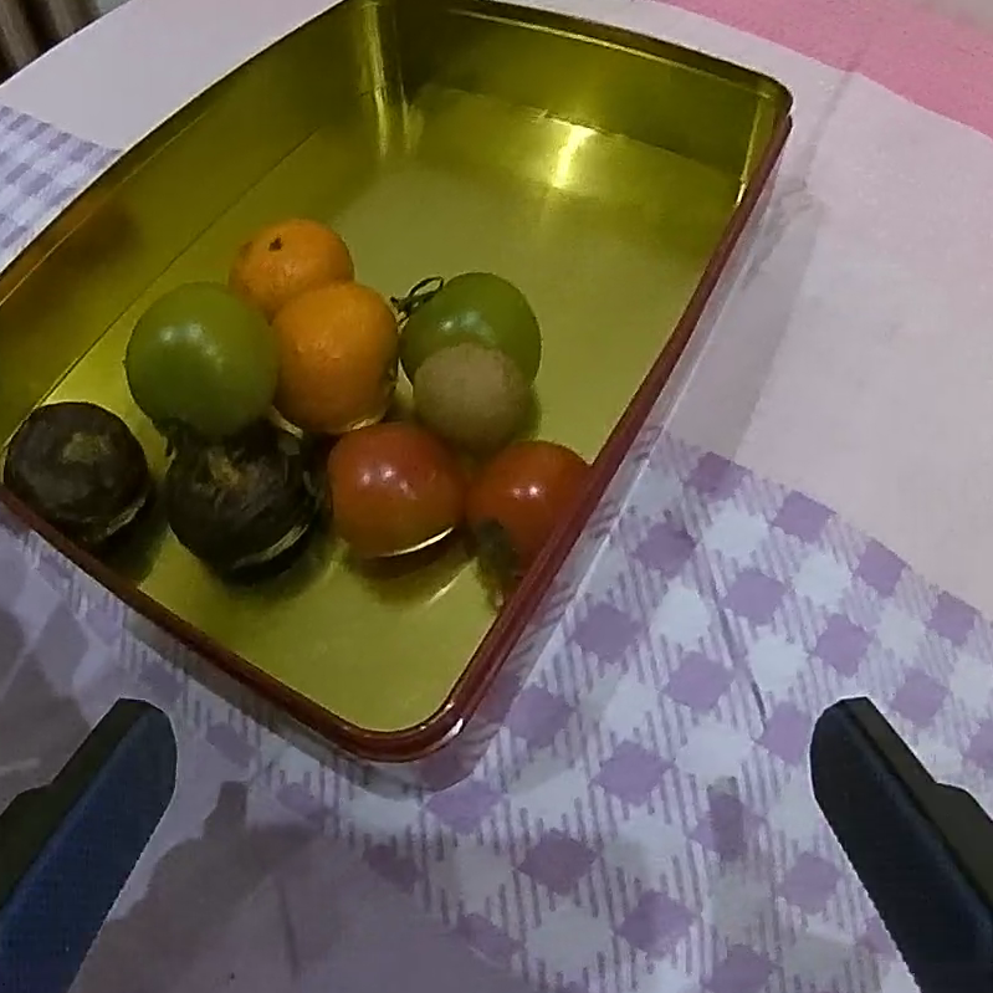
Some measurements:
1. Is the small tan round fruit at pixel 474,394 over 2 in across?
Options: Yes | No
No
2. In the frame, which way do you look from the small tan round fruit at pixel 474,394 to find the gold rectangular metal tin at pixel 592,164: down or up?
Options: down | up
up
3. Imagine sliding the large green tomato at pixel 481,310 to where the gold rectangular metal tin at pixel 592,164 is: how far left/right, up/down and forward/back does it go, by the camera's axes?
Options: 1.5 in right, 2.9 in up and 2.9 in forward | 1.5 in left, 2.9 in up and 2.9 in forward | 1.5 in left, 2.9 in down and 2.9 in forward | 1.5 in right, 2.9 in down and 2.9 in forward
1.5 in right, 2.9 in up and 2.9 in forward
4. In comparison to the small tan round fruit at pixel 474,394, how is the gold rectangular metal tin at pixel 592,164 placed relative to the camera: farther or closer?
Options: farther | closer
farther
